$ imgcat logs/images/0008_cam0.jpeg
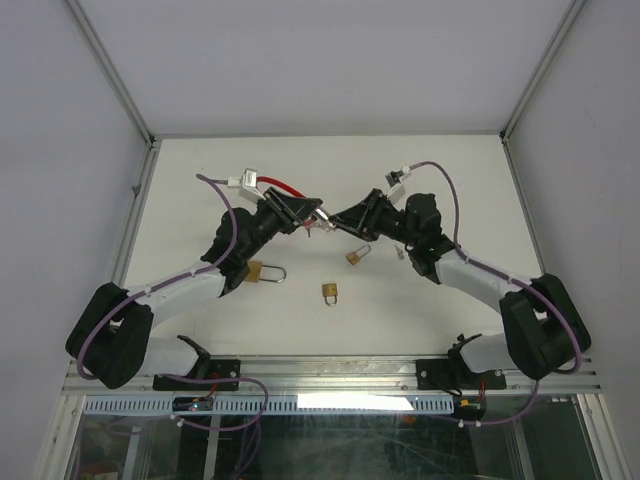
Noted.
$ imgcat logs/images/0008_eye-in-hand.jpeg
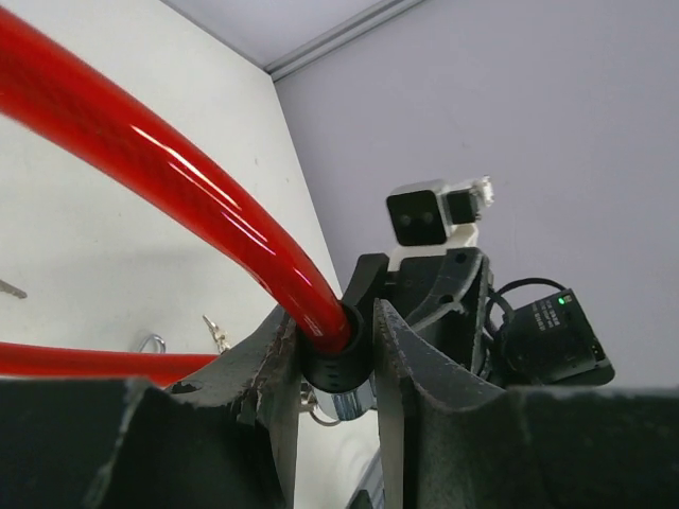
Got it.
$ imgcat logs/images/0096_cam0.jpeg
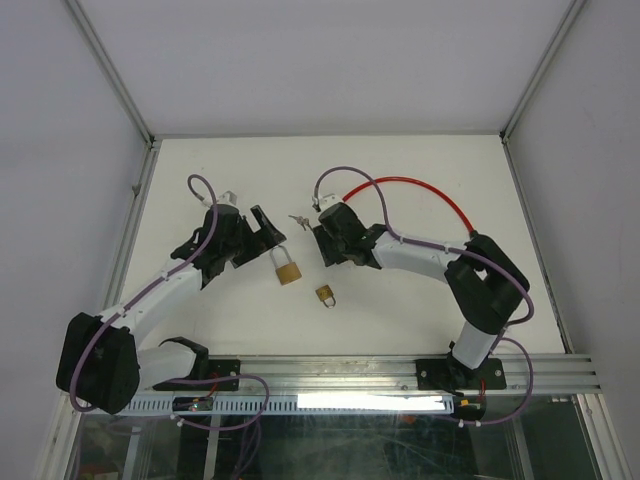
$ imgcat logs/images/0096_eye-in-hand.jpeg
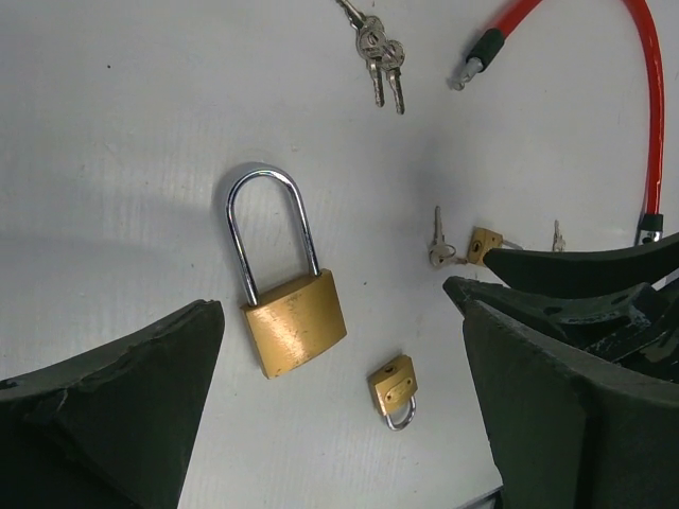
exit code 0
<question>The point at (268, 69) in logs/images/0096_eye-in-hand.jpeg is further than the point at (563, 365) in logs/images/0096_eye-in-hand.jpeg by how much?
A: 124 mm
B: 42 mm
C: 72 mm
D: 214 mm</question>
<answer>A</answer>
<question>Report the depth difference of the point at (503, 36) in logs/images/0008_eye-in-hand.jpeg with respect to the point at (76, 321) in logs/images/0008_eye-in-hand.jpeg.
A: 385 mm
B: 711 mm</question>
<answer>A</answer>
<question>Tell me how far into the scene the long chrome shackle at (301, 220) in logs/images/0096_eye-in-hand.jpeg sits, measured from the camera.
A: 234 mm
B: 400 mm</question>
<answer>A</answer>
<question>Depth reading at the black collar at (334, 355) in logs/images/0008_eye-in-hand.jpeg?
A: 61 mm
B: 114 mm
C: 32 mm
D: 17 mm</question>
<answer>B</answer>
